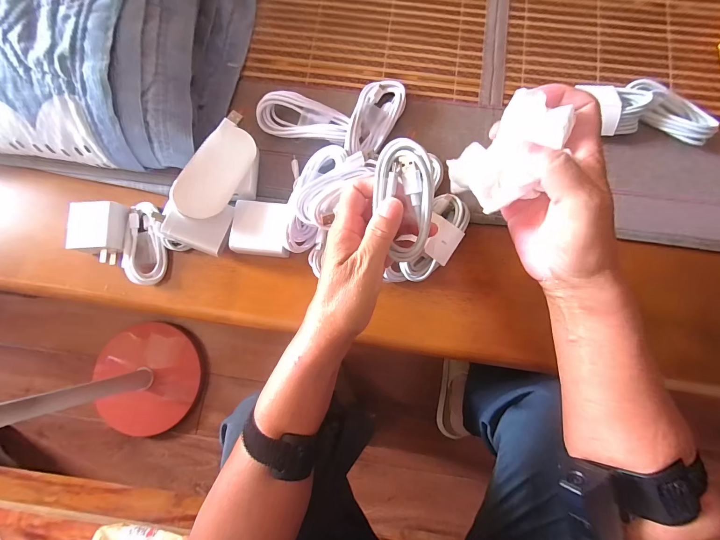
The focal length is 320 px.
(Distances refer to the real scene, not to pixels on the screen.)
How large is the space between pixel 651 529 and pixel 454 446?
0.584 metres

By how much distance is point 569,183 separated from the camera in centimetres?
18.8

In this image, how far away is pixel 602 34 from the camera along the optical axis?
0.397 meters

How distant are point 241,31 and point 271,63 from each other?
63 millimetres

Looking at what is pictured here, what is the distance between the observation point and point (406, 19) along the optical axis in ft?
1.339

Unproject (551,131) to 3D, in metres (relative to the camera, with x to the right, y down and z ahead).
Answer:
(0.126, -0.091, 0.208)

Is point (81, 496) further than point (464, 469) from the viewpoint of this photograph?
No

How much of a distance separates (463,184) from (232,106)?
31.1 centimetres

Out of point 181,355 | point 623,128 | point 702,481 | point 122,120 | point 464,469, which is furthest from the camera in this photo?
point 181,355

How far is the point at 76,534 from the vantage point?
1.593 ft

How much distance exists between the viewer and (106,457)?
76.2 cm

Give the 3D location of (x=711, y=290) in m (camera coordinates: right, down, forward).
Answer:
(0.367, 0.022, 0.330)

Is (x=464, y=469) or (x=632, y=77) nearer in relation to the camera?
(x=632, y=77)

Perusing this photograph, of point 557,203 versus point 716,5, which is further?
point 716,5

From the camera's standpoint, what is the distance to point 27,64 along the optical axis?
0.312 meters

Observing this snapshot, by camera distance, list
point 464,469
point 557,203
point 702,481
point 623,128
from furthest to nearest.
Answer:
point 464,469 → point 623,128 → point 702,481 → point 557,203

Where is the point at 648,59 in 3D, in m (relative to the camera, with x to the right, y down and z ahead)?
(0.353, -0.257, 0.386)

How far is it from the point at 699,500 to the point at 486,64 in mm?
457

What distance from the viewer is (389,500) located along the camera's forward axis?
2.449 feet

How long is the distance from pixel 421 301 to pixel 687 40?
46.4 centimetres

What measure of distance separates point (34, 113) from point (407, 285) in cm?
42.1

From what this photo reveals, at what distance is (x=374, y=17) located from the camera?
41.0 cm

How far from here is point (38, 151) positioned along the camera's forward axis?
1.144 ft
